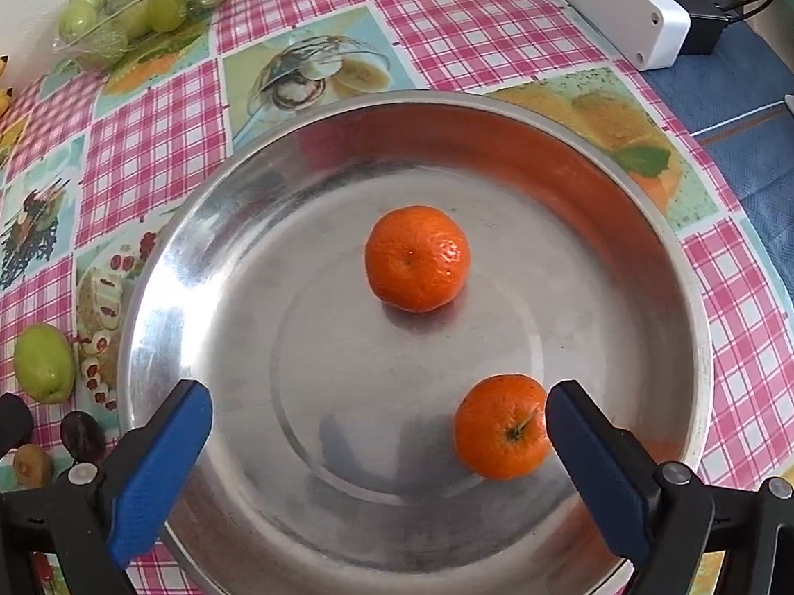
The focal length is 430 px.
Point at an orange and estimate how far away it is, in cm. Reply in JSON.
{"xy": [418, 254], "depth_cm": 14.7}
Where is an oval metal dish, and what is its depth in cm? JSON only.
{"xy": [329, 516], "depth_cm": 14.7}
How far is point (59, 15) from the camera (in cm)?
32.7
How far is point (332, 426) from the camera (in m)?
0.16
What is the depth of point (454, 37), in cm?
24.1
